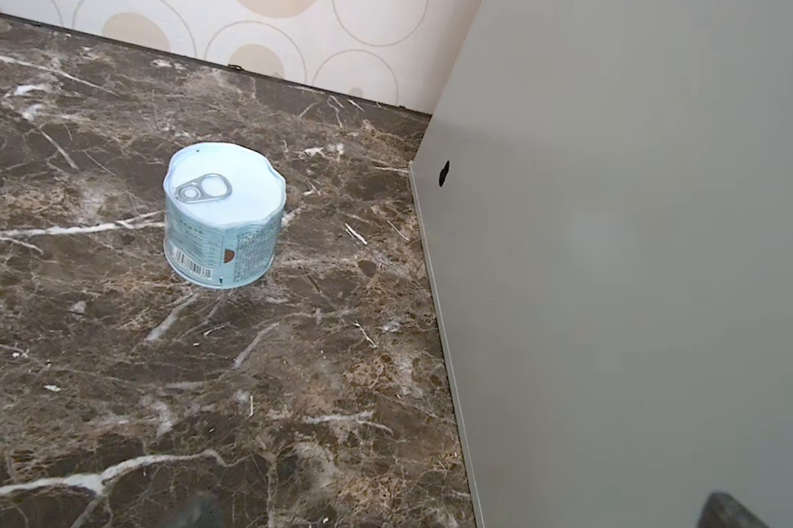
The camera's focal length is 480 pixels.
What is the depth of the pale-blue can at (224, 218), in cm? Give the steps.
Real size ≈ 9.6 cm
Opposite edges: (224, 142), (224, 288)
Size in pixels = 288 − 142 = 146 px
Distance = focal length × real size / size in pixels = 480 × 9.6 / 146 = 31.6 cm
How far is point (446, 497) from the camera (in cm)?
31.8
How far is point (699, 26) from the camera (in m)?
0.198
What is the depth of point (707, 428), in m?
0.178
